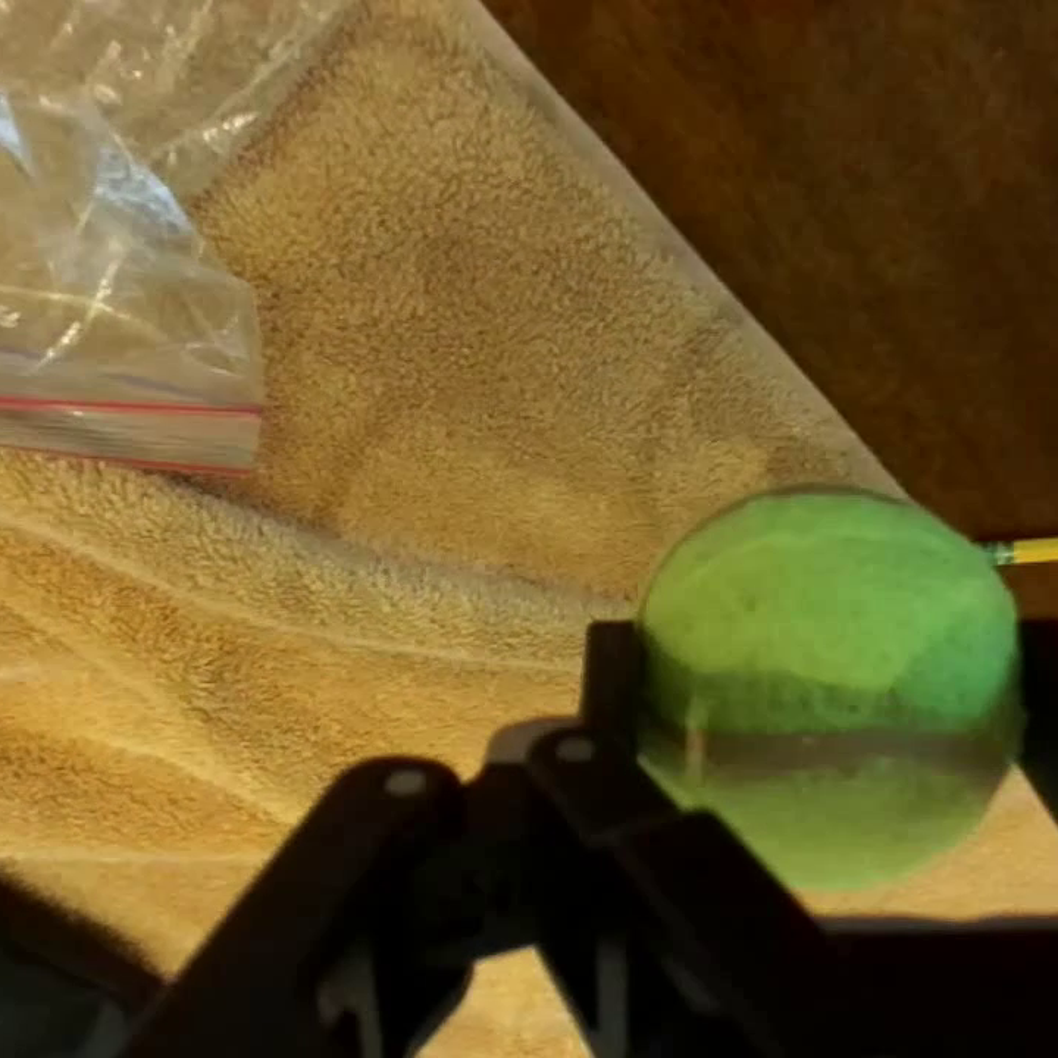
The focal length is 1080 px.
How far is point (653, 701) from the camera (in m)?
0.155
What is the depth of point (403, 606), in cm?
28.9
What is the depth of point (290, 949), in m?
0.090
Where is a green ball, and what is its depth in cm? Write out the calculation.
Location: (832, 717)
Edge pixels: (830, 490), (830, 888)
Span in the image = 888 - 490 = 398 px
Actual span ~ 5.8 cm
Distance = focal length * actual span / span in the image = 1080 * 5.8 / 398 = 15.7 cm
